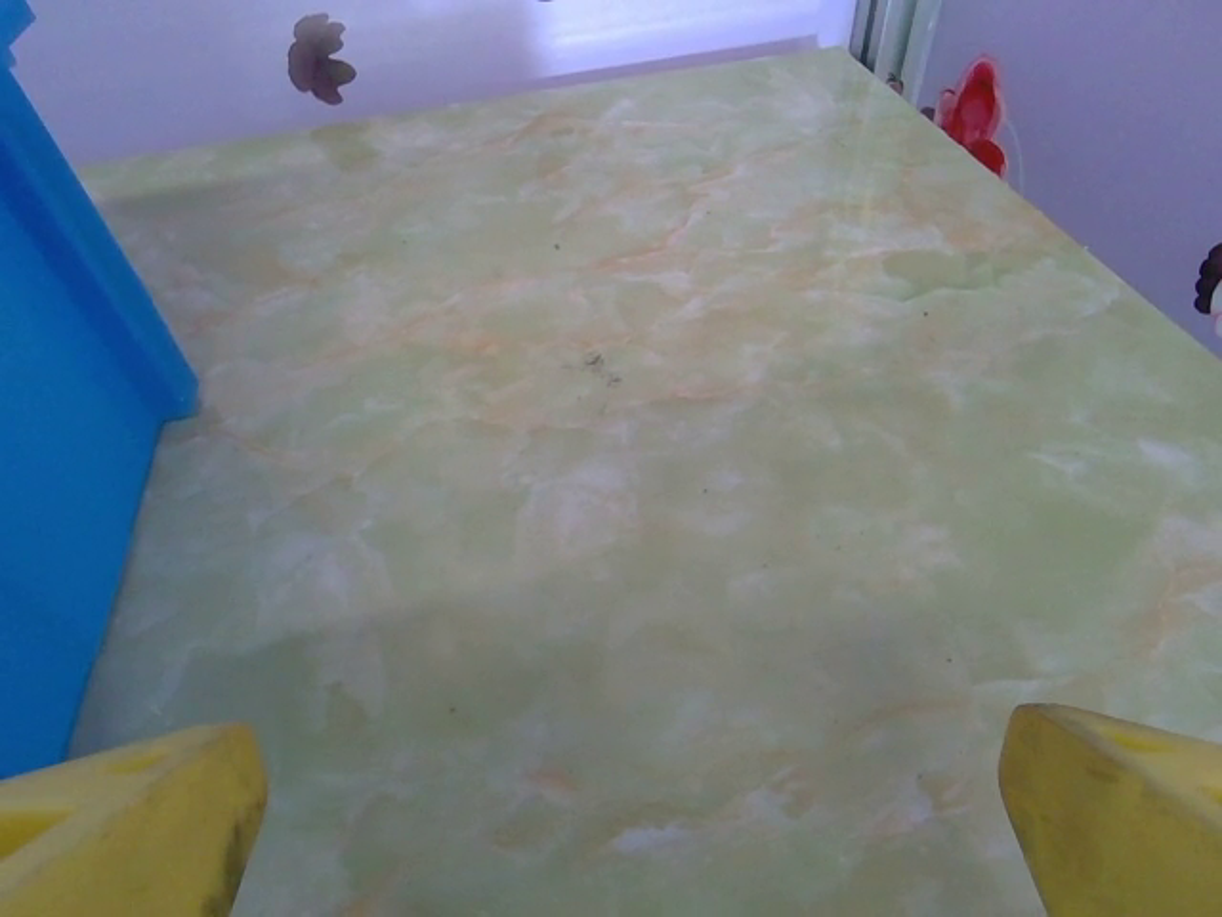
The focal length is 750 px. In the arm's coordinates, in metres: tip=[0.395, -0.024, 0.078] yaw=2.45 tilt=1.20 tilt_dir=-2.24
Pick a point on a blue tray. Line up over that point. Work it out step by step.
Blue tray: at (96, 373)
Going straight down, the gripper lands at: (649, 892)
Error right in the image ≈ -0.140 m
Error up in the image ≈ 0.115 m
Image right, in the arm's axes = (cos(yaw), sin(yaw)) = (cos(2.45), sin(2.45)) = (-0.770, 0.638)
Image up, in the arm's axes = (-sin(yaw), cos(yaw)) = (-0.638, -0.770)
Move = error right × image right + error up × image up = -0.140 × (-0.770, 0.638) + 0.115 × (-0.638, -0.770) = (0.034, -0.178) m
Goal = tip + move = (0.395, -0.024) + (0.034, -0.178) = (0.429, -0.202) m
Distance to move = √(0.034² + (-0.178)²) = 0.181 m
Lined up already (within 0.02 m)? 0.181 ≥ 0.02, so no
